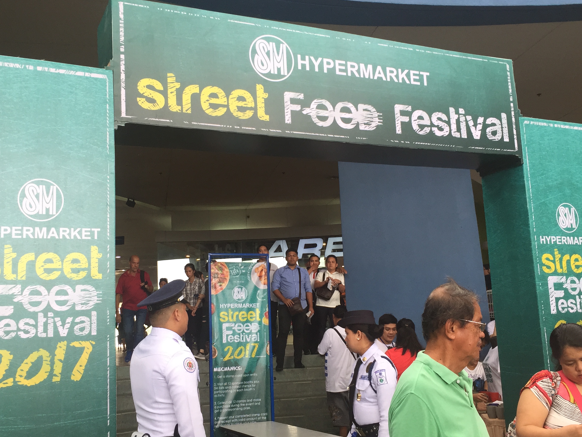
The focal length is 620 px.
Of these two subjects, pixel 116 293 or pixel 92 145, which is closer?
pixel 92 145

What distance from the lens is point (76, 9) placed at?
697cm

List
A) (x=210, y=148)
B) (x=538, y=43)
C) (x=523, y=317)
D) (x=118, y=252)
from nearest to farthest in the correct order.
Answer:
(x=210, y=148) < (x=523, y=317) < (x=538, y=43) < (x=118, y=252)

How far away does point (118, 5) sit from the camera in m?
3.17

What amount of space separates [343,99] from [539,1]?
15.0 feet

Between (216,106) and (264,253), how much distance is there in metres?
3.82

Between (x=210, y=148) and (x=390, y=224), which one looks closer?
(x=210, y=148)

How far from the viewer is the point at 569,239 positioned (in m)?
4.42

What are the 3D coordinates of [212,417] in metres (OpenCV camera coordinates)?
(-0.74, 1.87, 5.84)

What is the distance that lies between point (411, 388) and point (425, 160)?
2449 millimetres

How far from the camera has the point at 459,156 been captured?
164 inches

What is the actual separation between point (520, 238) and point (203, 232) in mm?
14282

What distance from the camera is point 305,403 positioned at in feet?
25.8

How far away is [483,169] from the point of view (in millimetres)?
4561

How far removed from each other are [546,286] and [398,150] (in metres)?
1.43

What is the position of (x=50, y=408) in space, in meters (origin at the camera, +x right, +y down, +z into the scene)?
(-1.06, 0.83, 2.72)

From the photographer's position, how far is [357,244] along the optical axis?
8.90m

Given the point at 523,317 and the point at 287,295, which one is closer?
the point at 523,317

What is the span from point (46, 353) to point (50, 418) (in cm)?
28

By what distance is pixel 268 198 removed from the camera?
55.8ft

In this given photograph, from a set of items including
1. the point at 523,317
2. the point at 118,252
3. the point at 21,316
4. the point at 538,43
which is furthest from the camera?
the point at 118,252

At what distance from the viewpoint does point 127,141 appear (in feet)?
11.2

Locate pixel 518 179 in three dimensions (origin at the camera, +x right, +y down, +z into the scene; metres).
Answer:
(1.59, -0.27, 4.39)
